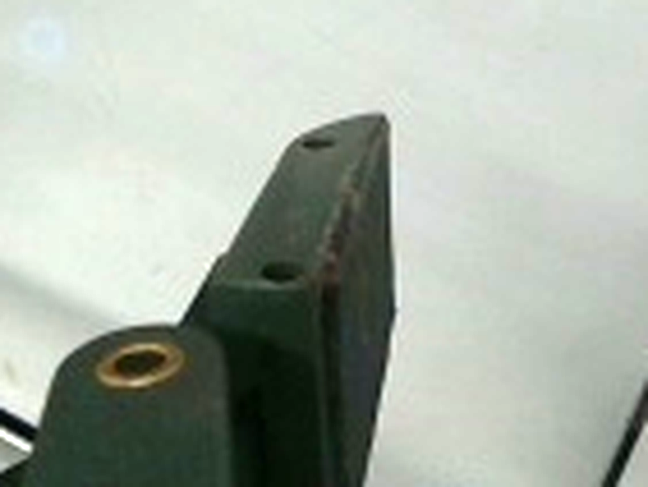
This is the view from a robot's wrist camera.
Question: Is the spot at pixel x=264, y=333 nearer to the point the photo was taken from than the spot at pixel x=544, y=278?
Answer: yep

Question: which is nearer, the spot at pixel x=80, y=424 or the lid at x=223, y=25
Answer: the spot at pixel x=80, y=424

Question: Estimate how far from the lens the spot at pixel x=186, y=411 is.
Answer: 6.6 cm

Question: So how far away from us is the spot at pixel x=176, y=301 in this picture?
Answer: 16.5 cm

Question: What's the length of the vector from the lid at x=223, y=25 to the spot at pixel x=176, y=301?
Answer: 5.3 cm

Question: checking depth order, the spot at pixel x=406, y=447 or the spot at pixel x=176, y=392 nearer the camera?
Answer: the spot at pixel x=176, y=392

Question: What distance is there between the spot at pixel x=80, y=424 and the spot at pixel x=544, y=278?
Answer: 9.3 cm

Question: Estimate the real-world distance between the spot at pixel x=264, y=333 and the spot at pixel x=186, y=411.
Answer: 0.9 cm

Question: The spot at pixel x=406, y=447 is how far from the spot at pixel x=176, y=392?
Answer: 8.1 cm

